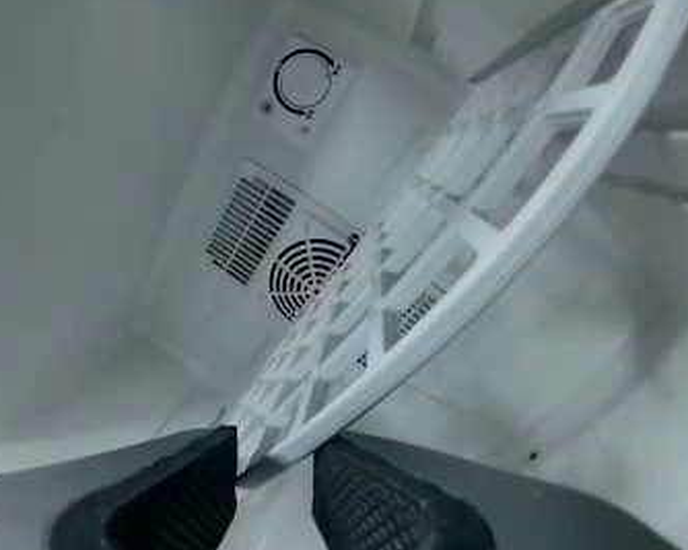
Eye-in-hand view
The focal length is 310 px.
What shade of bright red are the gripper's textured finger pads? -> They're black, not red
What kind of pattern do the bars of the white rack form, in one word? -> Grid
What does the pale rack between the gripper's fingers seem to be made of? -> White plastic
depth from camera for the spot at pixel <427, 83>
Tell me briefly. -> Along the camera's viewing axis, the spot at pixel <427, 83> is 0.183 meters out.
